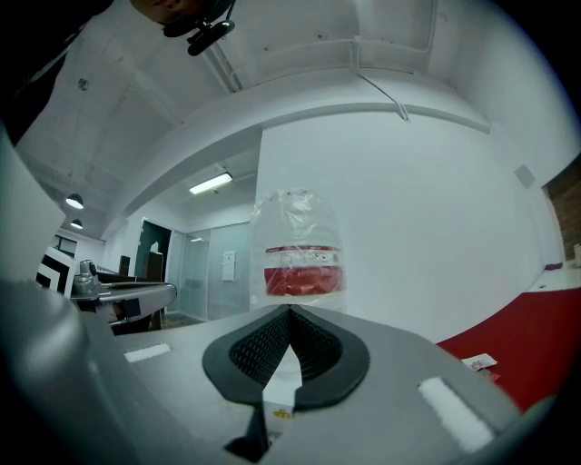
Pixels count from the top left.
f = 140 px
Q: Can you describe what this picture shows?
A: A wide-angle view of a white-walled room, with black gripper jaws in front of a clear plastic-wrapped item with red bands on a grey surface.
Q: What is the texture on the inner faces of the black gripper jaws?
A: They have a textured, grid-like pattern of small bumps or holes.
Q: Is the spot at column 199, row 168 more than 220 cm from where the picture was taken? True or false?
A: False.
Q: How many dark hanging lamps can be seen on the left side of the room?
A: Two
Q: The white wall at column 418, row 217 nearer to the lens than the point at column 215, row 184? True or false?
A: True.
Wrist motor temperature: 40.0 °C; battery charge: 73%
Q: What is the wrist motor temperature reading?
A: 40.0 °C
